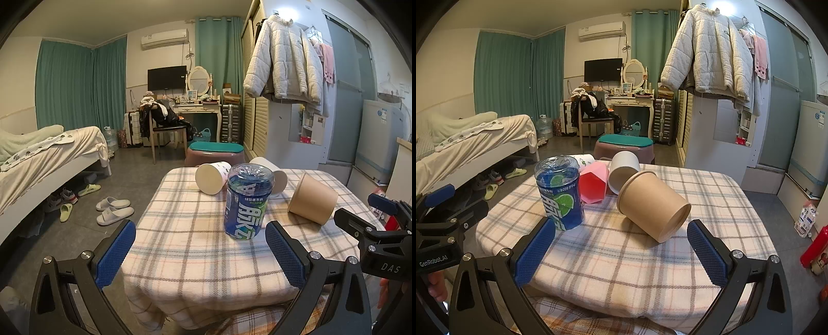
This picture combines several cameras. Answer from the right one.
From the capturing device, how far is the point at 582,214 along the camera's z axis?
25.7 centimetres

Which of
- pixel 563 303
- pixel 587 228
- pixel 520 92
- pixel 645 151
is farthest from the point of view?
pixel 520 92

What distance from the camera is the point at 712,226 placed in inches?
9.58

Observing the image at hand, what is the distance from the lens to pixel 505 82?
214.5 cm

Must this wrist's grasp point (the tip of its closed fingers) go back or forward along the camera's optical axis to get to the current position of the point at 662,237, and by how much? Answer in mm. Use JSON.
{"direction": "forward", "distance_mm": 77}

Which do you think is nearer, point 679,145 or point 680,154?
point 680,154

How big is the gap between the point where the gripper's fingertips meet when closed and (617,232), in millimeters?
129

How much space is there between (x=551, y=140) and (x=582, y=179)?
259.9 centimetres

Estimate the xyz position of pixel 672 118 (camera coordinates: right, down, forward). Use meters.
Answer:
(0.746, -0.799, 2.160)

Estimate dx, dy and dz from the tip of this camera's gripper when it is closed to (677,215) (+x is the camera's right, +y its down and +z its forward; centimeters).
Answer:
(7.4, 2.2, 7.3)

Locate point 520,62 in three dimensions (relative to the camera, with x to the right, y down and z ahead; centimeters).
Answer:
(-221.6, -240.8, 230.1)

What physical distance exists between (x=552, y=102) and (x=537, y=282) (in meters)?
3.601

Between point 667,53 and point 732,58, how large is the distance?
1850 millimetres

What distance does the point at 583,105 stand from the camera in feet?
5.631

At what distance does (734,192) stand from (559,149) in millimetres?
2190

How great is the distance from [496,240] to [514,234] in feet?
0.133

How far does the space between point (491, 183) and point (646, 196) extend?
5.381 feet

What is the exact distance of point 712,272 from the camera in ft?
0.206

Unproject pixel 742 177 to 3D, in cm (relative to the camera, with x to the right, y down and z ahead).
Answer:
(111.2, 4.8, 115.3)

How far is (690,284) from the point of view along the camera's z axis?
15.2 cm

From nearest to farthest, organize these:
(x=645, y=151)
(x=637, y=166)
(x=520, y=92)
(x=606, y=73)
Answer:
1. (x=637, y=166)
2. (x=645, y=151)
3. (x=606, y=73)
4. (x=520, y=92)

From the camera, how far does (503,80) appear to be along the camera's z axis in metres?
2.092

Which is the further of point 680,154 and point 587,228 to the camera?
point 680,154

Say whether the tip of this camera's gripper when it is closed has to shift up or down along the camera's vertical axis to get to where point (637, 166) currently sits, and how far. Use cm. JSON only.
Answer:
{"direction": "up", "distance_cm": 5.0}

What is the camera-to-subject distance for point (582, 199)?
30.9 cm

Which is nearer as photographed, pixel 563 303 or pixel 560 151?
pixel 563 303

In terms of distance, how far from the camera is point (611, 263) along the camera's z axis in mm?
190
